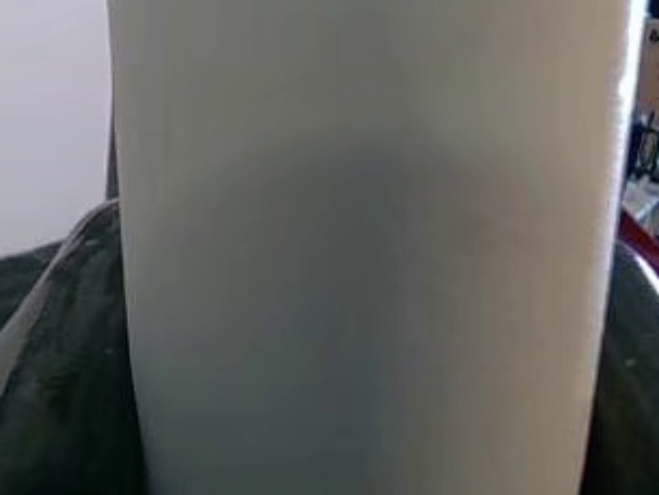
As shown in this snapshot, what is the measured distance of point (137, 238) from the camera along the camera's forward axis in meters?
0.06

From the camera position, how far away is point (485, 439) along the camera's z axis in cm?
5.9

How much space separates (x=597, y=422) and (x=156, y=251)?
32mm

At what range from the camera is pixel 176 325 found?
0.06 metres

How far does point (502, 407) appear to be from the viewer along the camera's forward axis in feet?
0.19

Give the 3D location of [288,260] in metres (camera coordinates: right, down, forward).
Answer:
(-0.003, 0.001, 0.056)

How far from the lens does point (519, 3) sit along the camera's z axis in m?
0.05

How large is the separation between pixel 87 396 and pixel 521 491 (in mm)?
30

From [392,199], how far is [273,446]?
1.8cm

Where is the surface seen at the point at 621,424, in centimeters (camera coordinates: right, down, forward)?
(1.9, 1.2, 6.2)

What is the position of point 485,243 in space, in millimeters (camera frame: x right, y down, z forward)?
(10, 0, 56)

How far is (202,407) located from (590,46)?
35 millimetres

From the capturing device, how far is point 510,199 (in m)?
0.06

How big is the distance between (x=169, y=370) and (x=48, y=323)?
1.1 centimetres

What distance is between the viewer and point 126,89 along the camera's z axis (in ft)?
0.20

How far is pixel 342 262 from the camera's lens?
56mm

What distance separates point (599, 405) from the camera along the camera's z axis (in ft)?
0.21
